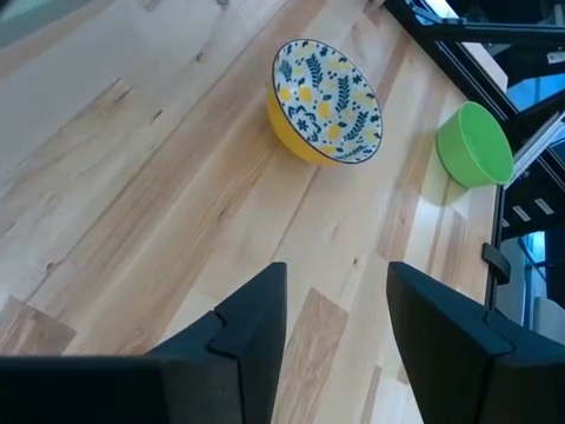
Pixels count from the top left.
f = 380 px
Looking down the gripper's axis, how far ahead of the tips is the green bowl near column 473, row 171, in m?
Estimated 0.378m.
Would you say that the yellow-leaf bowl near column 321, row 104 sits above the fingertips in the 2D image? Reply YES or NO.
YES.
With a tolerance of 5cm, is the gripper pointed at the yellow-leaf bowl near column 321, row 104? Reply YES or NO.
YES
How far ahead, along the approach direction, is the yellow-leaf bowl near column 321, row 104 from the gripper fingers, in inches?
Estimated 11.9in.
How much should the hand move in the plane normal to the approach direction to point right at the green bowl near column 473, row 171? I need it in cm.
It's 20.3cm right and 5.6cm down in the gripper's frame.
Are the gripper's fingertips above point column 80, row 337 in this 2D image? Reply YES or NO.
YES.
